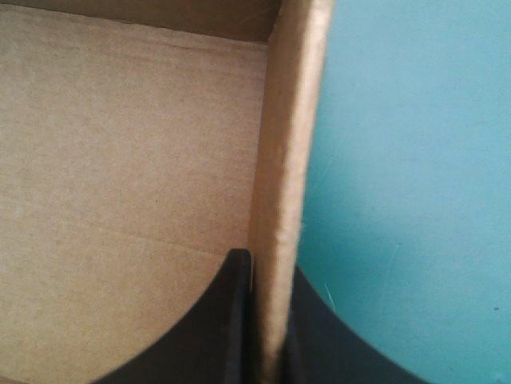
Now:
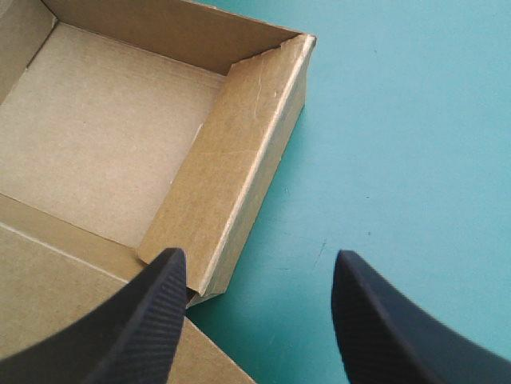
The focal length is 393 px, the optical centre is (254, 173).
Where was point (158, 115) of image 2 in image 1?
[67, 141]
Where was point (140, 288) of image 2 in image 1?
on the gripper
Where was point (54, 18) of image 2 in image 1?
out of view
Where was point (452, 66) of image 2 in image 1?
out of view
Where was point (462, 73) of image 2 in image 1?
out of view
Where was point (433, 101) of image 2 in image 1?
out of view
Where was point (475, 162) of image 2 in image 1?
out of view
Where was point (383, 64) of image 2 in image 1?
out of view
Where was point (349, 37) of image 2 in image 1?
out of view
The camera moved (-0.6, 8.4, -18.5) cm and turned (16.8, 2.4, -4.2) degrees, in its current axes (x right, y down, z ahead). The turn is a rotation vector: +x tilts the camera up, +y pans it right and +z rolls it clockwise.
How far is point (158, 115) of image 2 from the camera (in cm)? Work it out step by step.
Same point in image 1: (67, 141)
Lens distortion: small
Corrected for the turn = (67, 141) rotated by (-16.8, -2.4, 4.2) degrees = (42, 243)
Parallax in y = 243 − 115 = 128 px
Pixels from centre = 243 − 173 = 70 px
Depth = (focal length × move down − pixels from centre × move ahead) / parallax = (393 × 8.4 − 70 × (-18.5)) / 128 = (3301.2 − (-1295)) / 128 = 4596.2 / 128 = 35.9 cm
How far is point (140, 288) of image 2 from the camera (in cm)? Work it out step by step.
Same point in image 1: it moves with the camera, so can't triangulate
Depth by eye ≈ 9.2 cm
